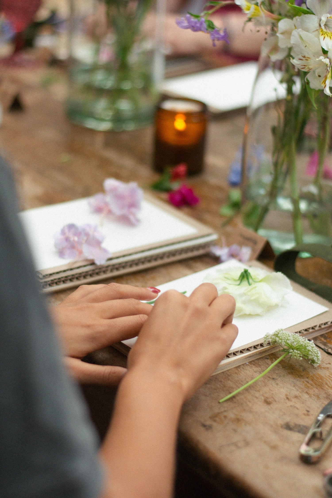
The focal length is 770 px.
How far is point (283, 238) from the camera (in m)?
0.89
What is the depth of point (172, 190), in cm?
101.9
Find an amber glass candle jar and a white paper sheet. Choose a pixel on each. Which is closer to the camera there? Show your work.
Amber glass candle jar: pixel (180, 134), depth ~ 105.4 cm
White paper sheet: pixel (253, 322), depth ~ 71.8 cm
Compare the depths: 71.8 < 105.4
Closer to the camera: white paper sheet
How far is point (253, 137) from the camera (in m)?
0.91
